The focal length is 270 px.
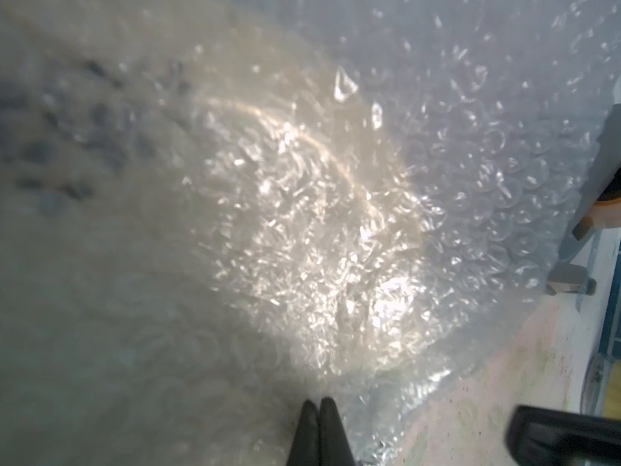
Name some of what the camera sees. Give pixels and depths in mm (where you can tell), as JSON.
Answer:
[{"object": "grey stand", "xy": [569, 279], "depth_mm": 152}, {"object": "cream dinner plate", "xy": [139, 246], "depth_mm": 70}, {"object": "clear bubble wrap", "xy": [465, 163]}]

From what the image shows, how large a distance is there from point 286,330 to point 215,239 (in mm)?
37

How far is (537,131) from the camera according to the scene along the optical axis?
118 mm

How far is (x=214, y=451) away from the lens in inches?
3.26

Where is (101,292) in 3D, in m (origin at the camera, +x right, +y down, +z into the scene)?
(-0.050, 0.013, 0.067)

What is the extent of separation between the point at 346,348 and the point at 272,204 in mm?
59

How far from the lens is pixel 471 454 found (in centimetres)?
19.5

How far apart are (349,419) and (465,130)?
11.4 cm

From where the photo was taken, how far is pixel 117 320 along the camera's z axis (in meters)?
0.069

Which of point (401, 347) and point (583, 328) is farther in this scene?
point (583, 328)

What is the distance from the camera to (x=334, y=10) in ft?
0.253

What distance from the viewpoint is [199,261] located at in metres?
0.076

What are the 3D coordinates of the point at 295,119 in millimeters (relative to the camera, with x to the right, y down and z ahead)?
(-4, -29, 77)

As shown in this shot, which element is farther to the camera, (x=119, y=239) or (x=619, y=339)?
(x=619, y=339)

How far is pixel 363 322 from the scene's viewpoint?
10.4 centimetres

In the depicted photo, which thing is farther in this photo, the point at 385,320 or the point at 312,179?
the point at 385,320

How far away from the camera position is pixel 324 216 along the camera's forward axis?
3.42 inches

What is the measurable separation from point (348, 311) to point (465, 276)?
0.188 feet
